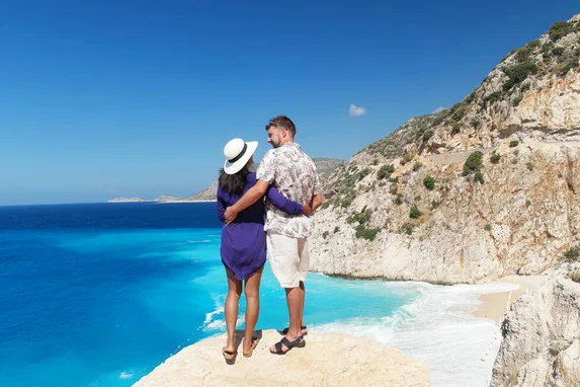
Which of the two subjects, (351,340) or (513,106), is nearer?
(351,340)

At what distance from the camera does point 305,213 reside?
379 cm

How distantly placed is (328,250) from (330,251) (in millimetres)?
262

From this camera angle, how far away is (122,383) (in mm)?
13381

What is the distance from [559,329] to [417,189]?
23.7 metres

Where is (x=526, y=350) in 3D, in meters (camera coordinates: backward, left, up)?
(-4.49, -2.87, -1.90)

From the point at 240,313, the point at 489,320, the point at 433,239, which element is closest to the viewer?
the point at 489,320

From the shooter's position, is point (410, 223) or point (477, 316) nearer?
point (477, 316)

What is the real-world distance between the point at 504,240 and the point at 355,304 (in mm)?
10476

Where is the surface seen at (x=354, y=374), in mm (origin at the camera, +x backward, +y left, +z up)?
(-3845, -674, -1879)

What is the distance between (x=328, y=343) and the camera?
4.13 meters

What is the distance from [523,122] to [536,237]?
326 inches

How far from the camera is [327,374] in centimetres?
372

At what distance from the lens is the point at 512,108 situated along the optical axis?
26426 mm

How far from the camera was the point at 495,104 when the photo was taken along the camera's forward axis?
28203 mm

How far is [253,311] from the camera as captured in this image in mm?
3774

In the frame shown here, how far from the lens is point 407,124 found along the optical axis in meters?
68.8

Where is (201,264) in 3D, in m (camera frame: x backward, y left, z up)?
(-36.84, 8.79, -7.13)

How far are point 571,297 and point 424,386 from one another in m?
2.16

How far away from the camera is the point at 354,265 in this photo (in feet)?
89.7

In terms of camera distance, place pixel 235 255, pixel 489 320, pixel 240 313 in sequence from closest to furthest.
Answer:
pixel 235 255, pixel 489 320, pixel 240 313

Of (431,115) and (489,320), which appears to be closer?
(489,320)

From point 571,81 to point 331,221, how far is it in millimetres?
19059
